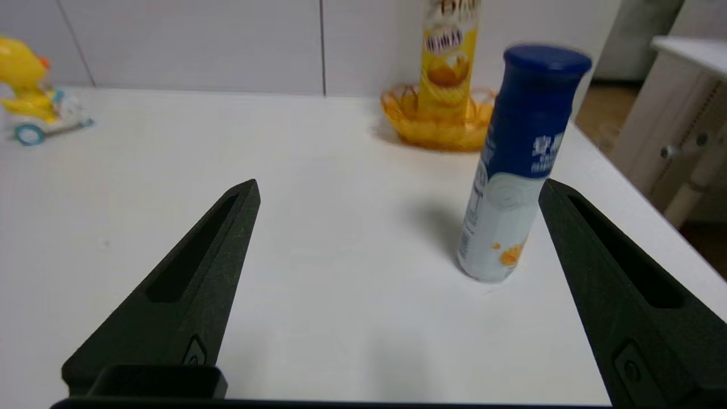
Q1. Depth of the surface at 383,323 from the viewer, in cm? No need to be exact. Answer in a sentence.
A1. The distance between the lens and the surface at 383,323 is 28 cm.

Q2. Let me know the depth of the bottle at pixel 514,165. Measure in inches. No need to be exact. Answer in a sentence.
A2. Along the camera's viewing axis, the bottle at pixel 514,165 is 9 in out.

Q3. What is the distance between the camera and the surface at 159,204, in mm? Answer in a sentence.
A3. The distance from the camera to the surface at 159,204 is 384 mm.

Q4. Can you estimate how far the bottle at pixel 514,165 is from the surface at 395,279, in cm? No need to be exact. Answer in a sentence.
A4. The vector from the surface at 395,279 to the bottle at pixel 514,165 has a length of 13 cm.

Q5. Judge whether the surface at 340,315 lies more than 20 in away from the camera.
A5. No

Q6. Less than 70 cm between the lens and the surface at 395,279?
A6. Yes

